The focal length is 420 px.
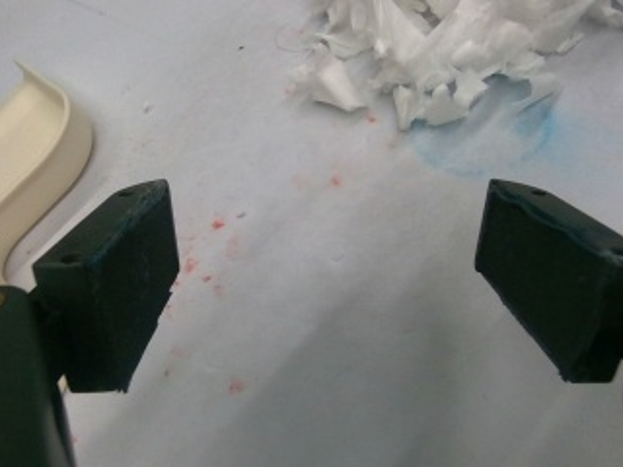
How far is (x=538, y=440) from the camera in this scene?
0.321 ft

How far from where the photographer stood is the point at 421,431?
0.10 m

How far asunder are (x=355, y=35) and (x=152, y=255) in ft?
0.44

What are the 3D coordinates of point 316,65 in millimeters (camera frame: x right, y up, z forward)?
(2, 67, 167)

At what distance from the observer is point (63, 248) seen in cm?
7.3

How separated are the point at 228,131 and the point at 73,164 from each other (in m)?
0.07

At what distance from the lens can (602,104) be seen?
134 mm

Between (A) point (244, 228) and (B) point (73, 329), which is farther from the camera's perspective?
(A) point (244, 228)

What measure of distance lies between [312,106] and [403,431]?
120mm

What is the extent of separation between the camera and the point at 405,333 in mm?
117

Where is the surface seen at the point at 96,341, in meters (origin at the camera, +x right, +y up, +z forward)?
(-0.038, -0.019, 0.073)

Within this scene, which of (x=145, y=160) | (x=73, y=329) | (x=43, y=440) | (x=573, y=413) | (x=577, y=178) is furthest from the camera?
(x=145, y=160)

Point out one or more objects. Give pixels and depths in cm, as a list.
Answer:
- paper [437, 49]: 15.7 cm

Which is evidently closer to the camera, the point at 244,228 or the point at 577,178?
the point at 577,178

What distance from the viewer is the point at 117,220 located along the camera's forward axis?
8.3cm

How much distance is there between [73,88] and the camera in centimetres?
22.3

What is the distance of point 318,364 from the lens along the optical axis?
0.392 feet

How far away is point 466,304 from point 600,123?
2.87 inches
